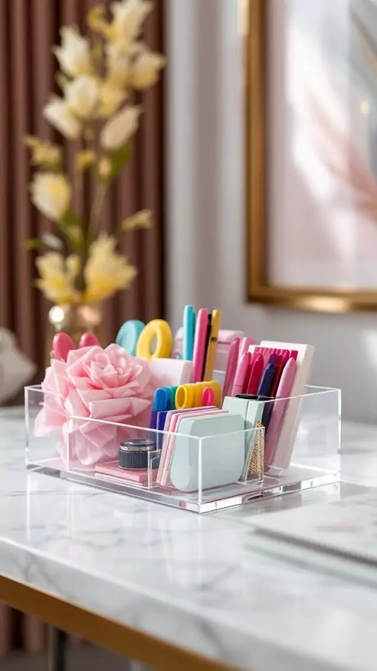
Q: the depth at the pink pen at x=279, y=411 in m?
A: ~1.66 m
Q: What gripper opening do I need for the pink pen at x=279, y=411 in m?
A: ~0.01 m
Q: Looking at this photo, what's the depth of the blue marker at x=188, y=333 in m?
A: ~1.84 m
